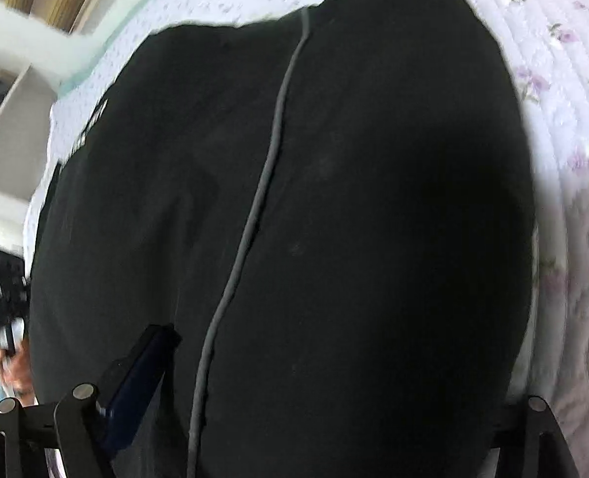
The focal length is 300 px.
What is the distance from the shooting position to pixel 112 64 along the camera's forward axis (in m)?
0.62

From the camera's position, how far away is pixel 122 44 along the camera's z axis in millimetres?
603

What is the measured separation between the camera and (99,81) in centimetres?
67.2

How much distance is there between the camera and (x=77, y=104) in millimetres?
783

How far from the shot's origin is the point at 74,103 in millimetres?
804

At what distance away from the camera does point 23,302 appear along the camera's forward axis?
286 mm

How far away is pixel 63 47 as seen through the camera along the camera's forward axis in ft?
2.31

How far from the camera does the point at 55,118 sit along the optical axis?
0.87 m

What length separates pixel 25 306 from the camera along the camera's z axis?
0.939ft
